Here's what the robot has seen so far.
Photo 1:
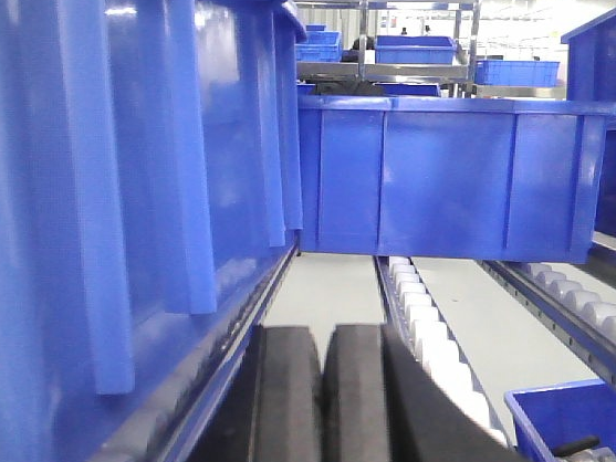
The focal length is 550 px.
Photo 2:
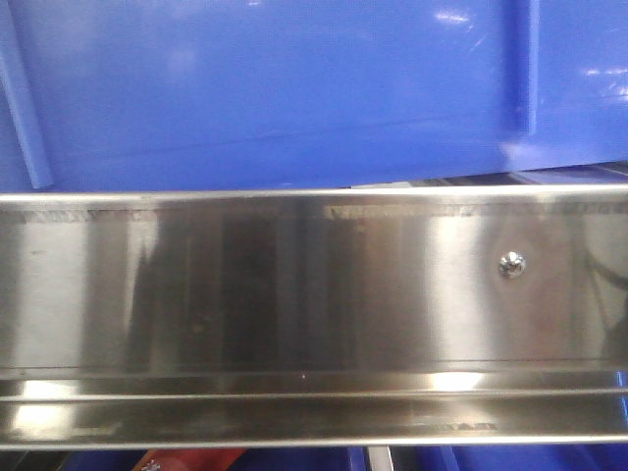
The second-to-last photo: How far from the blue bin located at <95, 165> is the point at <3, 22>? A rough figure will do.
5 cm.
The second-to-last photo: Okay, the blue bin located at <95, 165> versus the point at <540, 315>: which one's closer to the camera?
The blue bin located at <95, 165>.
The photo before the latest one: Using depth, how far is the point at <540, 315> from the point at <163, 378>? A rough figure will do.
40 cm.
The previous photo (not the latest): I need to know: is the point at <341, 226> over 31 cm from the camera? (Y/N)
Y.
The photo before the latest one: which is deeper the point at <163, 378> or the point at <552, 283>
The point at <552, 283>.
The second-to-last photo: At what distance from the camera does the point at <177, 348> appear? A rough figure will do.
27 cm.
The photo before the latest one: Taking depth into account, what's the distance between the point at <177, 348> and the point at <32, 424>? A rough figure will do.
10 cm.
